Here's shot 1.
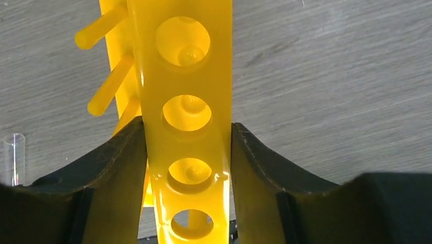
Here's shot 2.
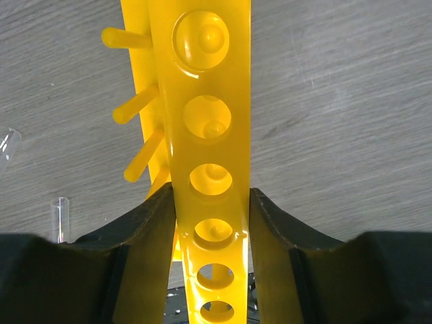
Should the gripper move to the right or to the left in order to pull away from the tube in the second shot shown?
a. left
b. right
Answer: b.
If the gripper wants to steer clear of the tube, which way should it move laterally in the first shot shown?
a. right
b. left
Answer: a.
